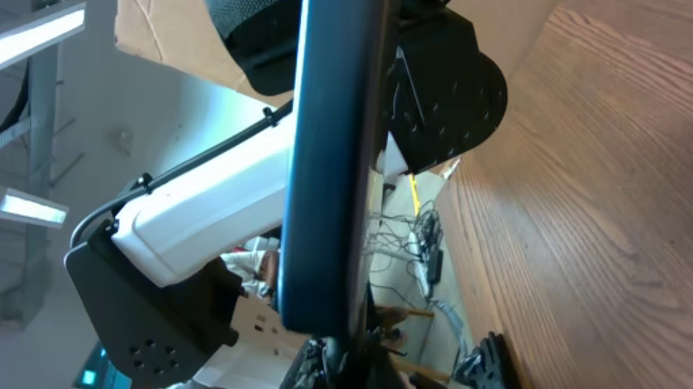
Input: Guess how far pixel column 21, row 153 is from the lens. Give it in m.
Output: About 3.873 m.
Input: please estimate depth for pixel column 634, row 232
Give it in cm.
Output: About 42.4 cm.
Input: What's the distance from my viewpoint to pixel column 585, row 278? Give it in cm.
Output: About 46.2 cm.
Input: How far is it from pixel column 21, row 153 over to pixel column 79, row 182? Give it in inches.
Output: About 22.8 in.
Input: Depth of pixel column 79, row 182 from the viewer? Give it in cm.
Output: About 435.9 cm.
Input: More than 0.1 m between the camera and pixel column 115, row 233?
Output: Yes.
